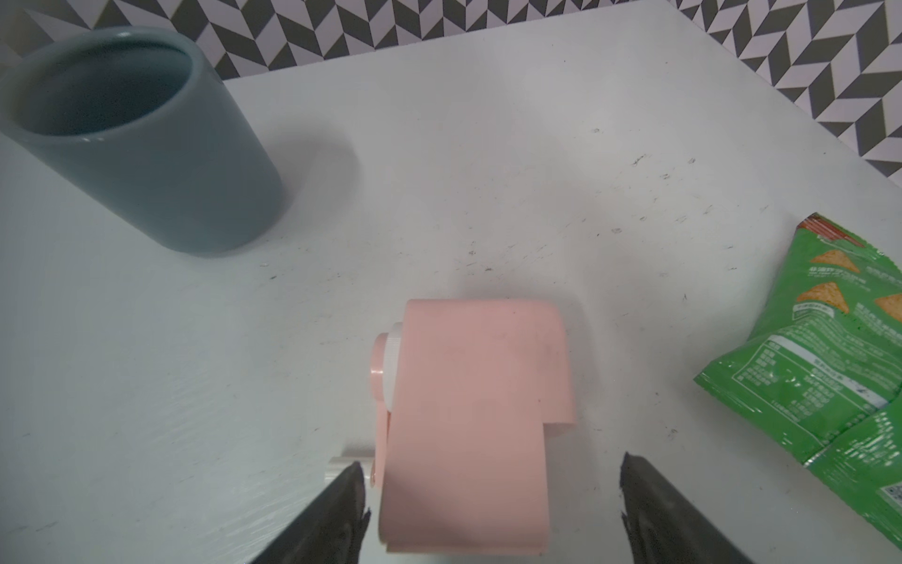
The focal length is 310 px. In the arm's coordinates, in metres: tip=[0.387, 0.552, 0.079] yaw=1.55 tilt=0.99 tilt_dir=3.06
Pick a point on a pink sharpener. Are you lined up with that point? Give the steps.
Pink sharpener: at (473, 390)
Going straight down, the gripper lands at: (484, 475)
Offset right in the image: about -0.002 m
Offset up in the image: about 0.023 m
Image right, in the arm's axes = (cos(yaw), sin(yaw)) = (cos(1.55), sin(1.55)) = (0.021, 1.000)
Image up, in the arm's axes = (-sin(yaw), cos(yaw)) = (-1.000, 0.021)
Move = offset right * image right + offset up * image up = -0.002 * (0.021, 1.000) + 0.023 * (-1.000, 0.021) = (-0.023, -0.002) m
New position = tip + move = (0.387, 0.552) + (-0.023, -0.002) = (0.364, 0.550) m
Distance to move = sqrt((-0.023)^2 + (-0.002)^2) = 0.023 m
Lined up (within 0.02 m)? 0.023 >= 0.02, so no
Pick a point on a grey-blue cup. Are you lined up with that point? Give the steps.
Grey-blue cup: at (161, 170)
Going straight down, the gripper lands at: (484, 475)
Offset right in the image: about -0.144 m
Offset up in the image: about 0.110 m
Image right, in the arm's axes = (cos(yaw), sin(yaw)) = (cos(1.55), sin(1.55)) = (0.021, 1.000)
Image up, in the arm's axes = (-sin(yaw), cos(yaw)) = (-1.000, 0.021)
Move = offset right * image right + offset up * image up = -0.144 * (0.021, 1.000) + 0.110 * (-1.000, 0.021) = (-0.113, -0.142) m
New position = tip + move = (0.387, 0.552) + (-0.113, -0.142) = (0.274, 0.410) m
Distance to move = sqrt((-0.113)^2 + (-0.142)^2) = 0.181 m
Lined up (within 0.02 m)? 0.181 >= 0.02, so no
